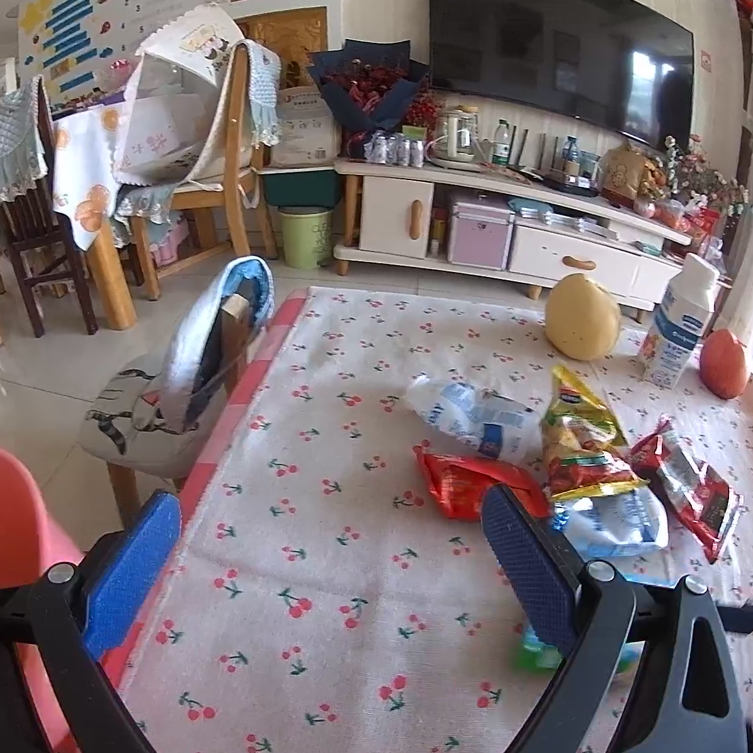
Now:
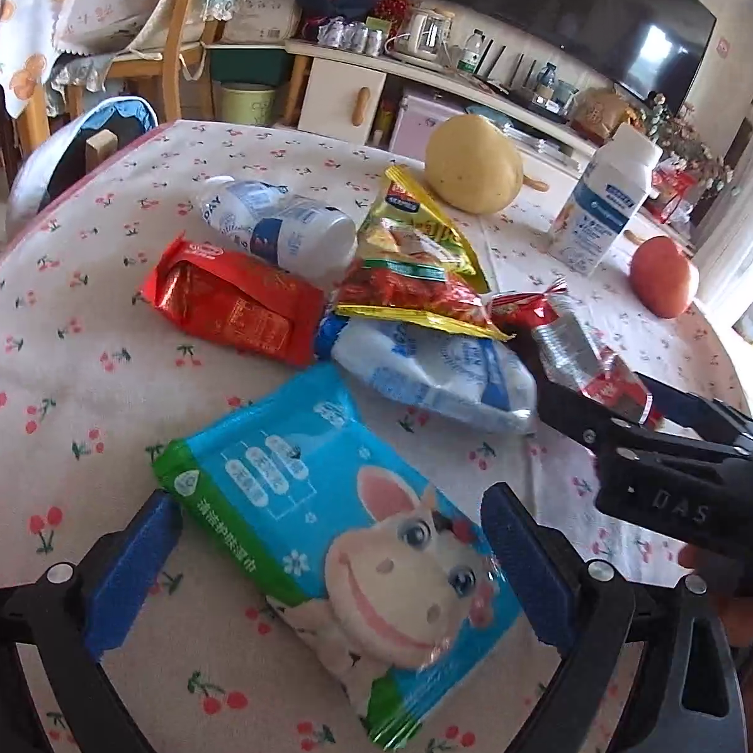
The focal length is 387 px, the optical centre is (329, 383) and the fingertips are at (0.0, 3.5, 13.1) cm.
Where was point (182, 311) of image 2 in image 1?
[452, 508]
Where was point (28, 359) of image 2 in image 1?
[318, 566]
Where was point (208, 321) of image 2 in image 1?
[469, 513]
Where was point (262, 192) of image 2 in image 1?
[465, 394]
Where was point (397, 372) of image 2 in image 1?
[600, 543]
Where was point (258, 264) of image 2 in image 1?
[492, 464]
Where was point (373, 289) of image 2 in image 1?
[572, 480]
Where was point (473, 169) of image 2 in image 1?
[591, 332]
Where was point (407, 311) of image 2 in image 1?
[589, 488]
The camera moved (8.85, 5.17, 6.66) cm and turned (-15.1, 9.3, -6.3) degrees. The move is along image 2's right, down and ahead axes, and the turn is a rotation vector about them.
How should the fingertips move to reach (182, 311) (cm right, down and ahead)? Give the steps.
Match in image 1: (452, 508)
Lens distortion: too large to triangulate
Depth ≈ 15.0 cm
Right of the camera ≈ -6.1 cm
Down from the camera ≈ -3.0 cm
From the fingertips = (right, down, depth) - fingertips = (-6.1, -3.0, 15.0) - (0.0, 3.5, 13.1) = (-6.1, -6.5, 1.9) cm
Is that point where the fingertips would close? no
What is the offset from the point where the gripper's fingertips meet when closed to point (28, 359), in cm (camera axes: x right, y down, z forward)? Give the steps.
Match in image 1: (318, 566)
Lens distortion: too large to triangulate
Depth ≈ 13.2 cm
Right of the camera ≈ -13.3 cm
Down from the camera ≈ -1.0 cm
From the fingertips = (right, down, depth) - fingertips = (-13.3, -1.0, 13.2) - (0.0, 3.5, 13.1) = (-13.3, -4.5, 0.1) cm
Is that point where the fingertips would close? no
